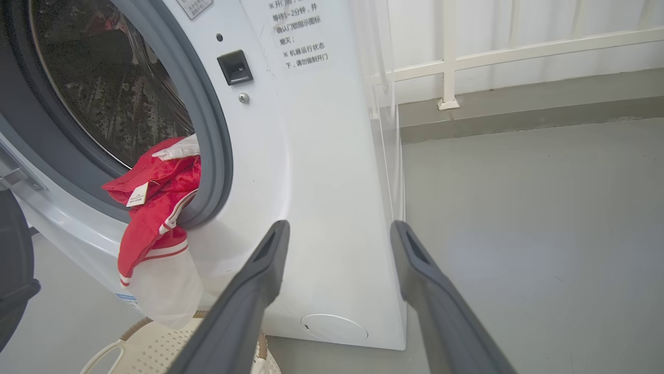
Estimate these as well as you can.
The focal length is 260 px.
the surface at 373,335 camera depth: 36.5 cm
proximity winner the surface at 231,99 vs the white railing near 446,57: the surface at 231,99
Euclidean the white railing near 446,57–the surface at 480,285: 66.5 cm
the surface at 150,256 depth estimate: 28.2 cm
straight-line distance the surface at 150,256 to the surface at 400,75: 82.1 cm
